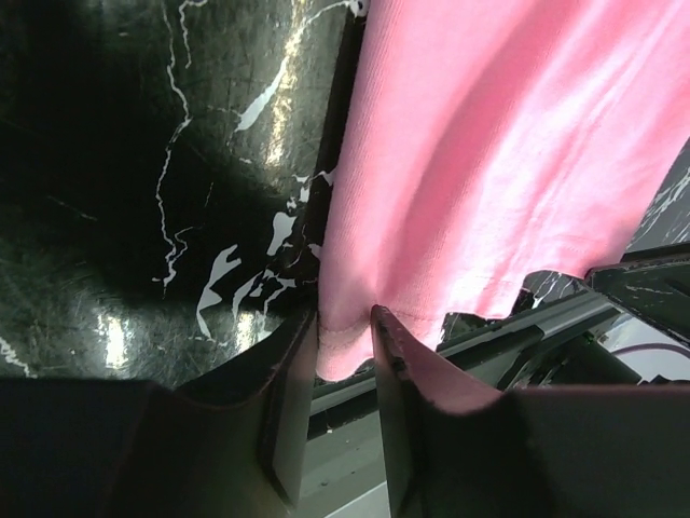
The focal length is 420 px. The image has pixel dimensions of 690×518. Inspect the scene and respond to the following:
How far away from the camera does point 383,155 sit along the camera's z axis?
0.115 meters

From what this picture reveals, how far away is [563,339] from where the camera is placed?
384 millimetres

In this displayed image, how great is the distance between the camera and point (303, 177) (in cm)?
11.4

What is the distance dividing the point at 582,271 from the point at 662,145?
7.5cm

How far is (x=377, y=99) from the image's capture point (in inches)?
4.08

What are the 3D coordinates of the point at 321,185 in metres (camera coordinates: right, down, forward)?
(-0.007, -0.022, 0.120)

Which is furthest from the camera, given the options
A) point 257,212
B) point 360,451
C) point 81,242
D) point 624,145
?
point 360,451

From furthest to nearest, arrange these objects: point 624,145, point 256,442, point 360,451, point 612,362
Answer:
point 612,362 > point 360,451 > point 624,145 > point 256,442

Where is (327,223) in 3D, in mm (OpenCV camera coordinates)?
(-6, -12, 128)

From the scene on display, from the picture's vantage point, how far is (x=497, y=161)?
0.135m

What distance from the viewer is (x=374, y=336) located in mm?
134

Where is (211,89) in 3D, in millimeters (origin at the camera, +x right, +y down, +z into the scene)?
(-28, -36, 87)

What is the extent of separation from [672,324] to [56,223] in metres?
0.265

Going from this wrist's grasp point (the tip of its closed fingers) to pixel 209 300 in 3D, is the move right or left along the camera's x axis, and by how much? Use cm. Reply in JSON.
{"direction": "left", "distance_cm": 3.8}

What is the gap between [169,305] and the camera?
115mm

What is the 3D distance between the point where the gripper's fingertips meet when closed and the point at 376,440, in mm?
159

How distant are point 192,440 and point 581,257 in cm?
23.6

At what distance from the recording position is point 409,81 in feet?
0.345

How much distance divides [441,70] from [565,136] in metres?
0.066

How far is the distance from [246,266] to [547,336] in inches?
12.79

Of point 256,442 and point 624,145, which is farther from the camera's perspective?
point 624,145

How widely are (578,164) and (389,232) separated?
91 mm

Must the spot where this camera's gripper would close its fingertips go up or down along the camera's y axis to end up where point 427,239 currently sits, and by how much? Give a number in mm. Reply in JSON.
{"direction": "up", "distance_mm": 27}

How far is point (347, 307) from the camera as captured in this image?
0.141m

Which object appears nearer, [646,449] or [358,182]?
[646,449]

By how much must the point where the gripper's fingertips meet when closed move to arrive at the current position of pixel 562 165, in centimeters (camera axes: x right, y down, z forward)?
(8.2, -5.5, 0.6)

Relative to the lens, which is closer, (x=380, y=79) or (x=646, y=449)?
(x=646, y=449)
